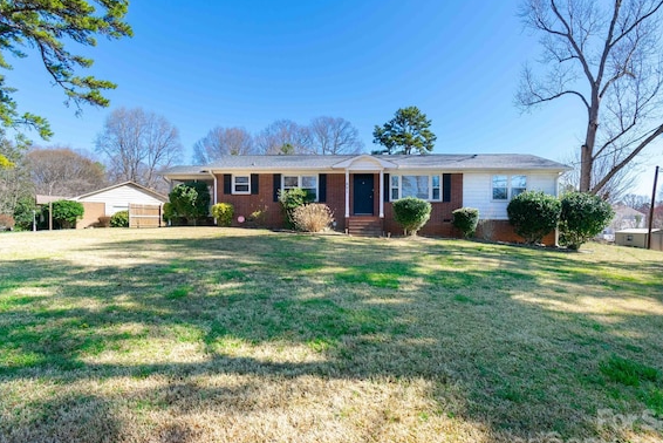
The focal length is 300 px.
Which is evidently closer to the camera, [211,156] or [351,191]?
[351,191]

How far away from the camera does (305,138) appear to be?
35.6 metres

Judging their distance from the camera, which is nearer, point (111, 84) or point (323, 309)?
point (323, 309)

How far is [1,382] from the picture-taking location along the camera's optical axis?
2131 millimetres

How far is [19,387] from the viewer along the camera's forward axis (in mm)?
2073

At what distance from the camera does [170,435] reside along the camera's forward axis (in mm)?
1673

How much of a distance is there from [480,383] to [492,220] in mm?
12854

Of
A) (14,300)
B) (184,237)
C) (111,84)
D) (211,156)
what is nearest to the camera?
(14,300)

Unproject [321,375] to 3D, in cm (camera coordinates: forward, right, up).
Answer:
(227, -7, -117)

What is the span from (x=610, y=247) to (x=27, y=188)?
134ft

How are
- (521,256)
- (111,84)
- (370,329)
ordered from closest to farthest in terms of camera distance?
(370,329) < (521,256) < (111,84)

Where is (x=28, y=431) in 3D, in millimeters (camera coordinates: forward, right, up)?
(1681, -1632, -1138)

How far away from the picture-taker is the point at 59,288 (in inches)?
165

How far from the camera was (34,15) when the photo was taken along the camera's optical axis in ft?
39.8

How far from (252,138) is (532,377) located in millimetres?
38274

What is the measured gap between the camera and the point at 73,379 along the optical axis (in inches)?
86.0

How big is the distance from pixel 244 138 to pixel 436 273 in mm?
35549

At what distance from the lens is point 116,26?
12.9 m

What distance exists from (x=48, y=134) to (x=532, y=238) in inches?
840

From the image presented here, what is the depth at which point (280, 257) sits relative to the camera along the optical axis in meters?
6.92

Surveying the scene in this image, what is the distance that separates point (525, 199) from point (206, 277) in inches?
477

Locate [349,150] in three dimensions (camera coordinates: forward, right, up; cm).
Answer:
(3541, 220, 823)

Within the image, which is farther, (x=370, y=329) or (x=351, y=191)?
(x=351, y=191)
